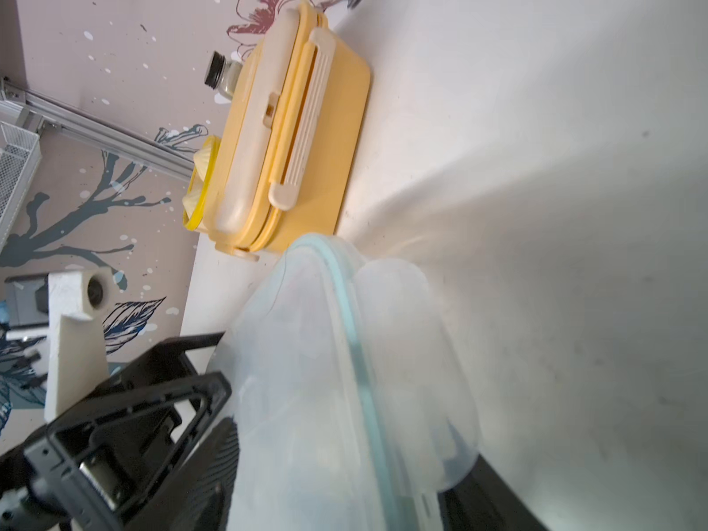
What is the distance between the camera and the spot at pixel (167, 299) (centimetres)? Digits only.
68.2

What is the distance between the camera and the spot at pixel (654, 48) (centimetres)? Digits only.
12.6

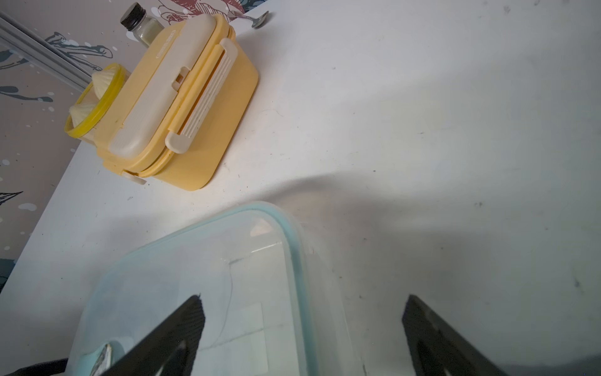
What is the distance between the camera and the spot at pixel (389, 326) (centimetres)? Digits only.
13.4

What is the distance between the camera and the spot at pixel (89, 160) (centimetres)? Digits only.
48.1

